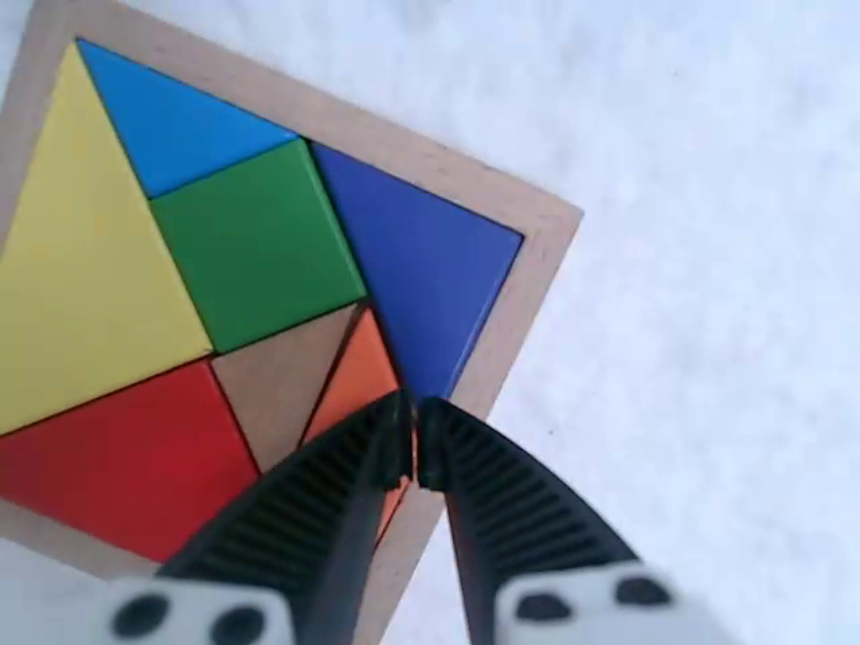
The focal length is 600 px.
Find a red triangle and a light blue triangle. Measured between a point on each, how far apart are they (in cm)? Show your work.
Red triangle: at (121, 464), depth ≈ 13.3 cm
Light blue triangle: at (167, 121), depth ≈ 12.1 cm
Difference across the image ≈ 7.3 cm
Depth difference = 13.3 − 12.1 = 1.2 cm
Straight-line distance = √(difference across the image² + depth difference²) = √(7.3² + 1.2²) = 7.4 cm
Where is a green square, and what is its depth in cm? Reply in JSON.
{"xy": [257, 241], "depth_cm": 12.5}
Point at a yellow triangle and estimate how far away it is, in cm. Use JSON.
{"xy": [75, 282], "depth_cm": 12.6}
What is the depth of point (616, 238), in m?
0.131
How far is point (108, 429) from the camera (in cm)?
13.2
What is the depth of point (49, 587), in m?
0.145
